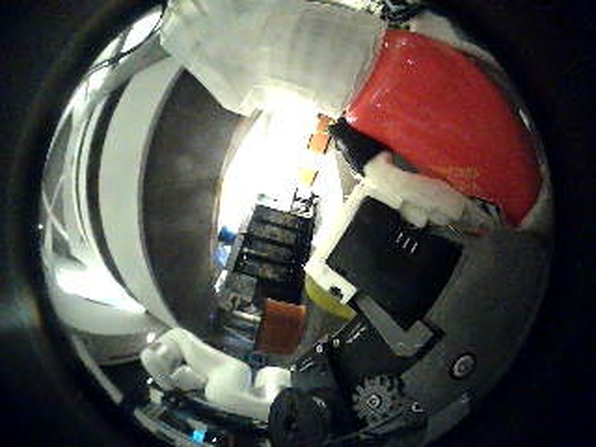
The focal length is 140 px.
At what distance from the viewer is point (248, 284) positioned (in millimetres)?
3470

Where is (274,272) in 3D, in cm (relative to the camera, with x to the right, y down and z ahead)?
(-55.7, 133.3, 346.8)

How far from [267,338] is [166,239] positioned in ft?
7.81

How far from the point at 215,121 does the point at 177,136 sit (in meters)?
0.65

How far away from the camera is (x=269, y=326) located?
7.110 ft

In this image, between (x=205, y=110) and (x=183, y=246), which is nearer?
(x=205, y=110)

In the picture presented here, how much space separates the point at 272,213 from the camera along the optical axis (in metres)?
3.80

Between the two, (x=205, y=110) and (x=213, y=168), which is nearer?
(x=205, y=110)

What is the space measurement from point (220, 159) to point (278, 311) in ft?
9.33

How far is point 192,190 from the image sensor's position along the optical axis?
1.66m

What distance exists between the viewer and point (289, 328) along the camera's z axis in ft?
7.36

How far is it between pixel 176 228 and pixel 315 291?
1.93 m

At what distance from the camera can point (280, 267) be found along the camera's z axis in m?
3.52

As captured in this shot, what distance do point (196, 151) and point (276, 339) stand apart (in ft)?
10.99

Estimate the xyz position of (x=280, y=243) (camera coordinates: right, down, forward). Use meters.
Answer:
(-0.417, 0.577, 3.596)

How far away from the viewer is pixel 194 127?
1216 mm

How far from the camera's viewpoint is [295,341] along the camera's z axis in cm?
226.1

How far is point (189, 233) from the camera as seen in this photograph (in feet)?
6.07

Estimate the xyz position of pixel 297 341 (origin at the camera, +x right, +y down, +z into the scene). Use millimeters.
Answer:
(8, 2405, 2267)

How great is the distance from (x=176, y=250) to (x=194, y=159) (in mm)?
1297
